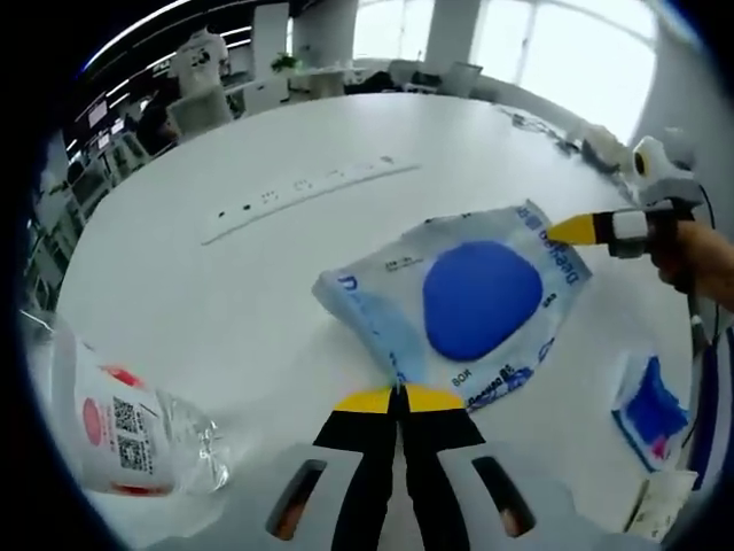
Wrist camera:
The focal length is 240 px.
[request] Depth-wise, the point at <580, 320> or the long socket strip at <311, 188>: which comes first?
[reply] point at <580, 320>
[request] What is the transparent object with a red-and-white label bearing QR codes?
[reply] It is a clear plastic bottle.
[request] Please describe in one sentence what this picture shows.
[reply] A wide-angle view from a gripper with yellow-tipped jaws shows a white table in an office, bearing a blue-and-white plastic packet, a long white strip, a clear bottle and a small blue item, while a hand at the right holds another yellow-tipped device.
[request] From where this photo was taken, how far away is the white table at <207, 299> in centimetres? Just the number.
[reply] 15.8
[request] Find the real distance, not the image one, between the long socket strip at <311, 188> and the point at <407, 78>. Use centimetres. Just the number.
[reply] 249.6
